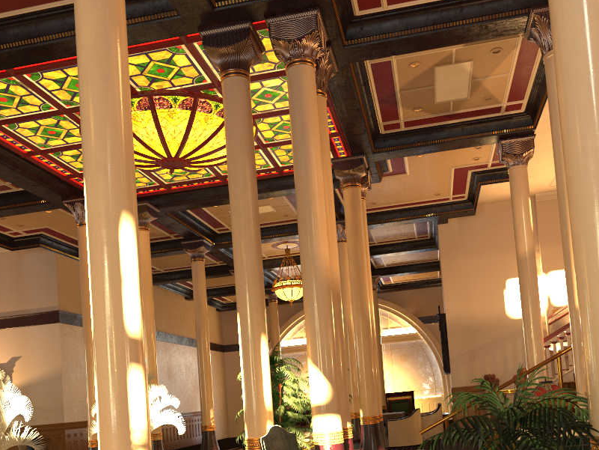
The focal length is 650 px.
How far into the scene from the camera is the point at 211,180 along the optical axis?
14320 millimetres

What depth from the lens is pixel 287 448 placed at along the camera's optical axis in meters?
5.97

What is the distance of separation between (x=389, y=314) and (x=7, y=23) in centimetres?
2264

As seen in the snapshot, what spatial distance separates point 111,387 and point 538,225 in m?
15.4

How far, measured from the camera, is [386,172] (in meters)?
14.8

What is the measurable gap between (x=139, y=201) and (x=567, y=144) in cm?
1219

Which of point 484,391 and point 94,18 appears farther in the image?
point 484,391

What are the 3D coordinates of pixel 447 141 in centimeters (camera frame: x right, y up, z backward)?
(276, 153, -1269)

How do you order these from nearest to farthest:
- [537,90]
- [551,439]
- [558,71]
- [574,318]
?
[551,439] < [558,71] < [574,318] < [537,90]

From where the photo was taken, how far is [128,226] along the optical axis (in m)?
4.63

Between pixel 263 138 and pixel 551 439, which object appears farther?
pixel 263 138

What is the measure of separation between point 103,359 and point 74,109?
24.4 feet

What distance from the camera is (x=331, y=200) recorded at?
29.0 feet

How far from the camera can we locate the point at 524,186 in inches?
494

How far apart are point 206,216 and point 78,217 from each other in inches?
145

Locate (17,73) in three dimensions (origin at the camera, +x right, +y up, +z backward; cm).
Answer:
(-390, 200, -977)

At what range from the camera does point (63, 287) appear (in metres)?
18.1

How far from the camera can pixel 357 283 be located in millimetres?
12417

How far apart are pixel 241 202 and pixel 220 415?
22.5 m

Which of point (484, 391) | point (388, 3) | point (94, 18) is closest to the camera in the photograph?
point (94, 18)

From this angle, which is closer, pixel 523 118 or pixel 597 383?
pixel 597 383

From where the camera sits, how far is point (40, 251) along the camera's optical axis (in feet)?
59.6

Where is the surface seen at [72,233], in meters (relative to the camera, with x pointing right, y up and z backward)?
(-5.87, -0.26, -17.49)
